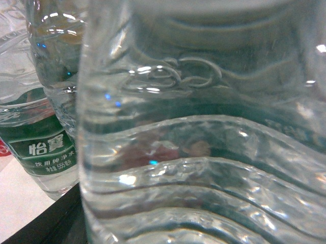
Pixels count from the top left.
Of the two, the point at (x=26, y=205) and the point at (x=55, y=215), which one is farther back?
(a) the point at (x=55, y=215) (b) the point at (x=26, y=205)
(b)
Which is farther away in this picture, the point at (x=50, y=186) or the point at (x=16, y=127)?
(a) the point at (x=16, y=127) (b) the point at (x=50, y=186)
(b)
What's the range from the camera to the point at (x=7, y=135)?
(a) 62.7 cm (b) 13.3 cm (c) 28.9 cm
(b)
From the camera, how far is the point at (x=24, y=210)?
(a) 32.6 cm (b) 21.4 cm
(b)
